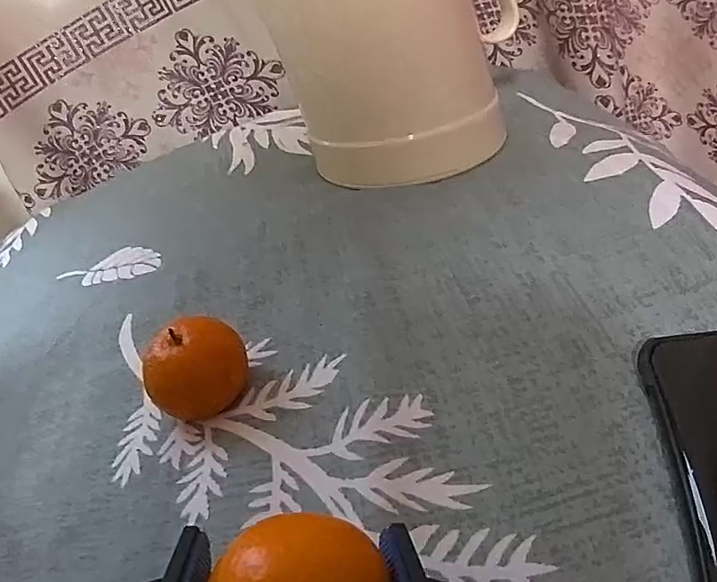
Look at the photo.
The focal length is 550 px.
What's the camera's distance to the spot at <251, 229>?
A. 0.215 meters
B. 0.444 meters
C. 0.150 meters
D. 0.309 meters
D.
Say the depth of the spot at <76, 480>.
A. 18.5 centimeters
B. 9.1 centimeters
A.
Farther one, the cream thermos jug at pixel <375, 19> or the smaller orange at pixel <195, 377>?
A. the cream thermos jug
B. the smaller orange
A.
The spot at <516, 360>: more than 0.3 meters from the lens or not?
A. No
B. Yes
A.
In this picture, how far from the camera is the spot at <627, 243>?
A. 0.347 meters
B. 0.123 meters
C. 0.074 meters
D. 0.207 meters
D.
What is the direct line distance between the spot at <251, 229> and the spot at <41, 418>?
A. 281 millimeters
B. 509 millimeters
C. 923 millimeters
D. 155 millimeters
D.
